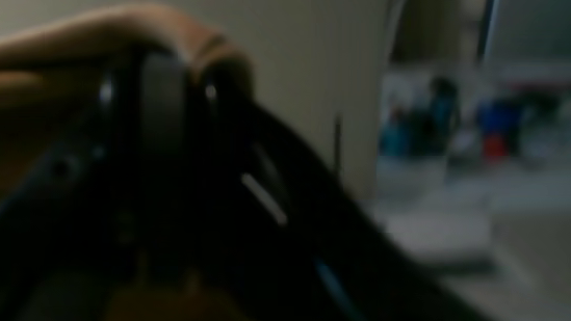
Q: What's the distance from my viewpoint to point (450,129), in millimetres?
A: It's roughly 981 millimetres from the lens.
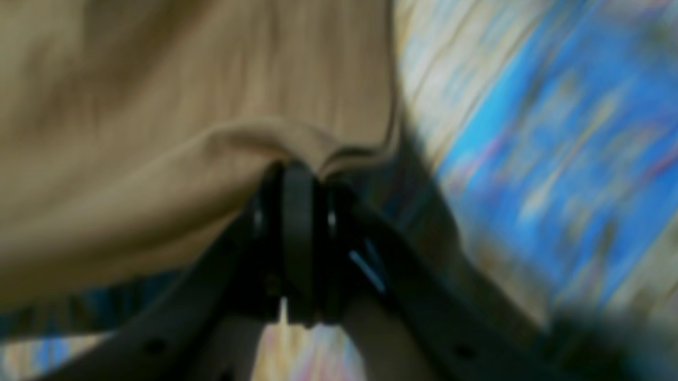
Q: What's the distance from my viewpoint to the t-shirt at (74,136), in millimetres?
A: It's roughly 224 millimetres from the lens.
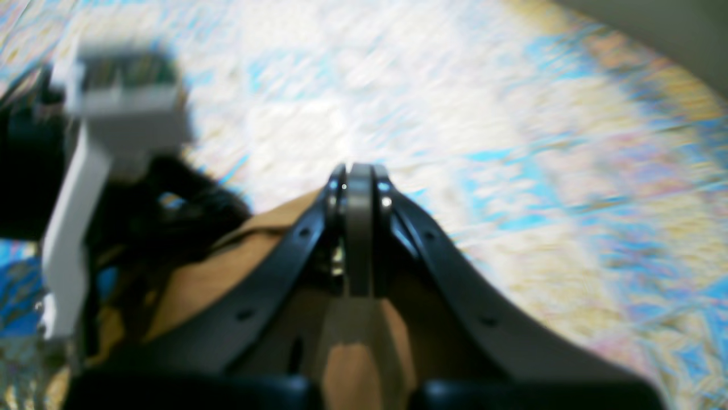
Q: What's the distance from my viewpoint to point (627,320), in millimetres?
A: It's roughly 239 millimetres from the lens.
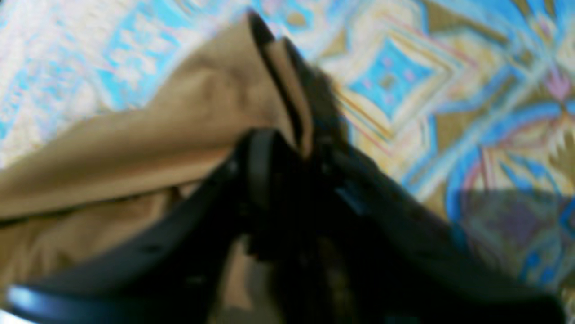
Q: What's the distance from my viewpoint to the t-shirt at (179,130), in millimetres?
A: It's roughly 132 millimetres from the lens.
